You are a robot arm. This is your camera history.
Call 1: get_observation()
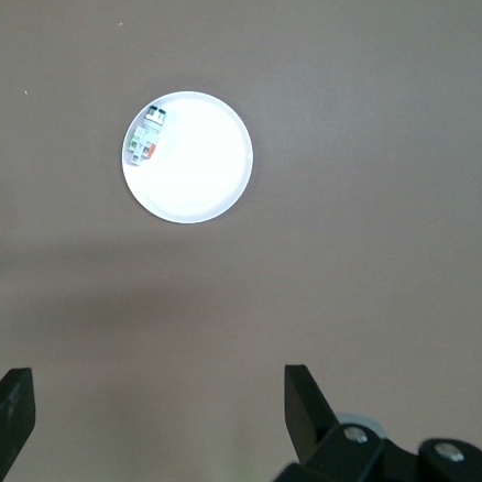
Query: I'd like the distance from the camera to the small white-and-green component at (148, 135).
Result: That's 0.580 meters.
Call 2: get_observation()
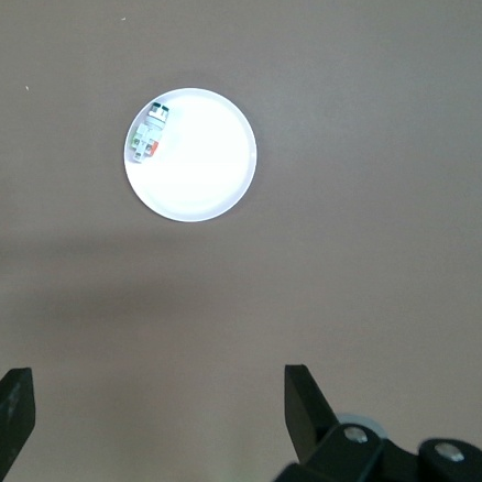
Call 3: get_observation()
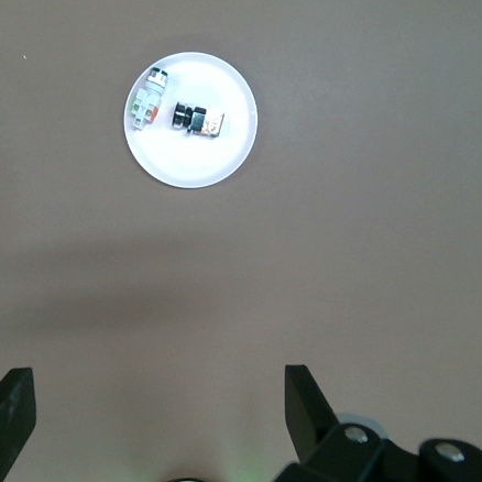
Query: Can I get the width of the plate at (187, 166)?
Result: Something like 0.185 meters.
